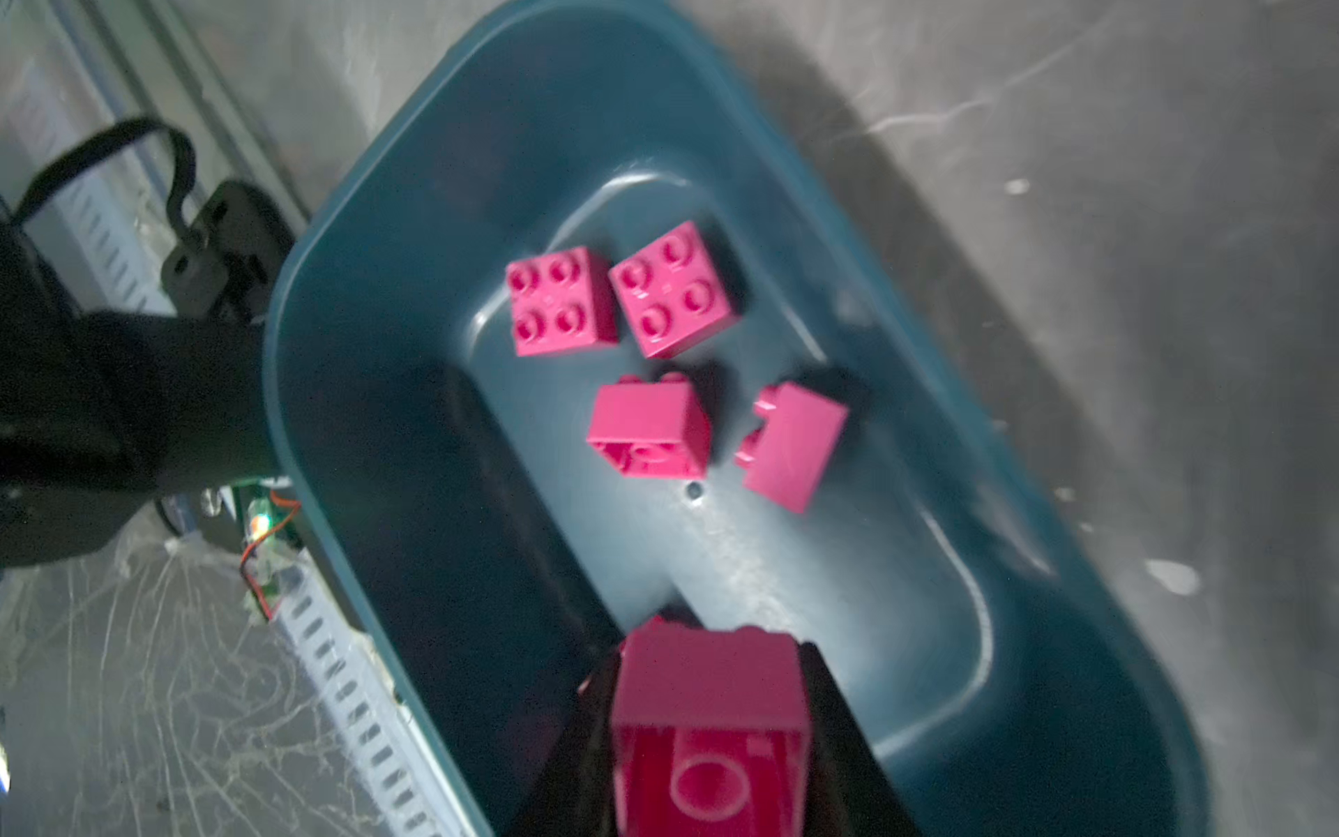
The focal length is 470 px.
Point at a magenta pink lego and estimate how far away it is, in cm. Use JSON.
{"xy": [667, 283], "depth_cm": 15.8}
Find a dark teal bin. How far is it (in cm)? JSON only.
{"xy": [583, 129], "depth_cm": 15.3}
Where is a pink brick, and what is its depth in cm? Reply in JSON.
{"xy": [560, 283], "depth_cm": 16.4}
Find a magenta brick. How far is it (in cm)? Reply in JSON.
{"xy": [648, 420], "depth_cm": 14.7}
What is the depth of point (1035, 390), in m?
0.150
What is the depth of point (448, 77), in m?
0.123
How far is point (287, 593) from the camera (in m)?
0.228
